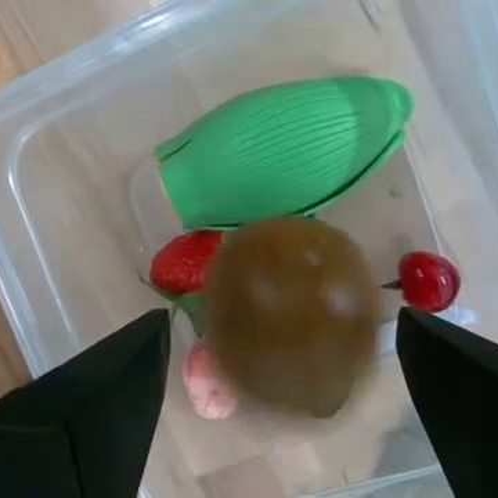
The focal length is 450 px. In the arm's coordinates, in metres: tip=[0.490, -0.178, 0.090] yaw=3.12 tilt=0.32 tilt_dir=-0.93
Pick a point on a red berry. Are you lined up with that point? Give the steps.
Red berry: at (426, 271)
Going straight down, the gripper lands at: (312, 272)
Error right in the picture: about 0.044 m
Error up in the picture: about 0.004 m
Picture right, in the arm's axes = (cos(yaw), sin(yaw)) = (cos(3.12), sin(3.12)) = (-1.000, 0.022)
Picture up, in the arm's axes = (-sin(yaw), cos(yaw)) = (-0.022, -1.000)
Move = error right * picture right + error up * picture up = 0.044 * (-1.000, 0.022) + 0.004 * (-0.022, -1.000) = (-0.044, -0.003) m
Goal = tip + move = (0.490, -0.178) + (-0.044, -0.003) = (0.446, -0.181) m
Length of the move = sqrt((-0.044)^2 + (-0.003)^2) = 0.044 m
Lined up (within 0.02 m)? 0.044 >= 0.02, so no
